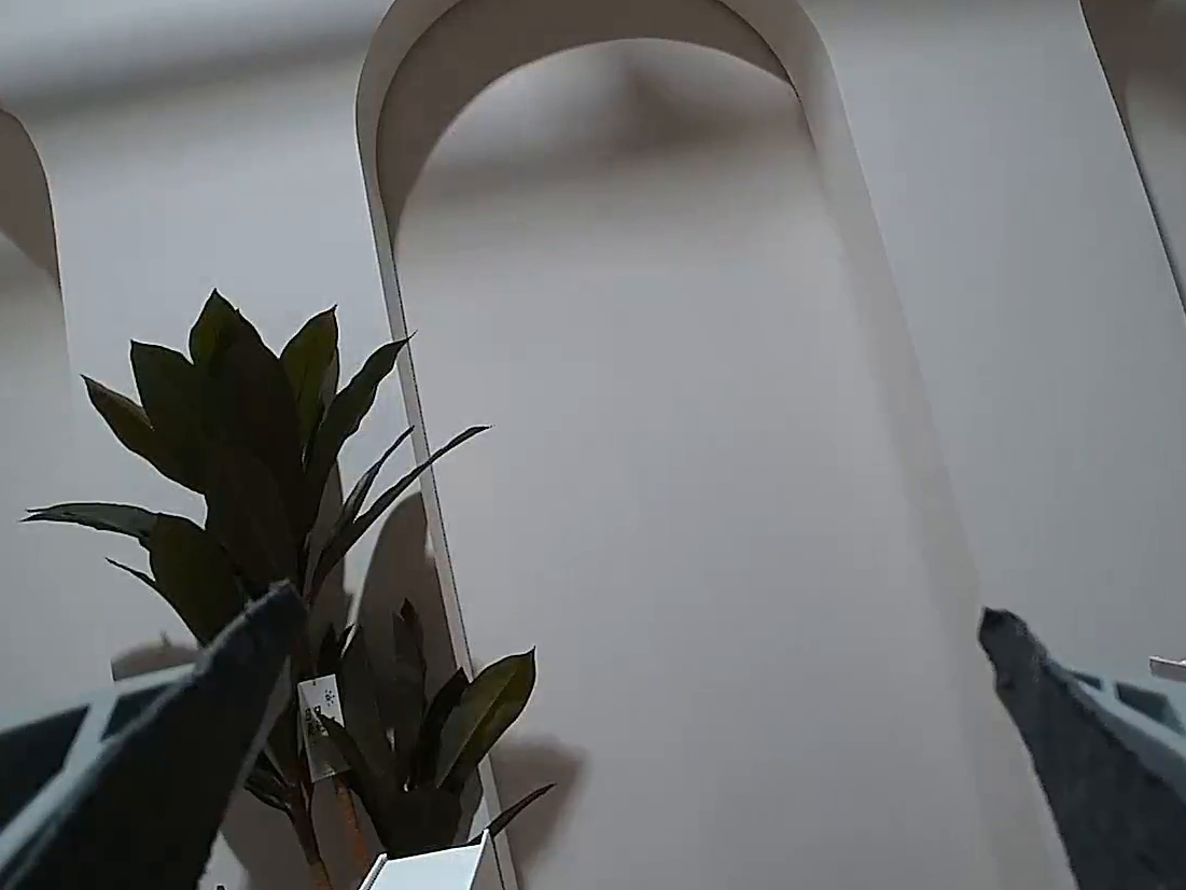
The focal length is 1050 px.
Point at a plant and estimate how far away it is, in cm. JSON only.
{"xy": [236, 419], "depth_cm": 124.0}
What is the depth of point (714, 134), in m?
1.91
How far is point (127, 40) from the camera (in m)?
1.64
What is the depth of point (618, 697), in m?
1.71
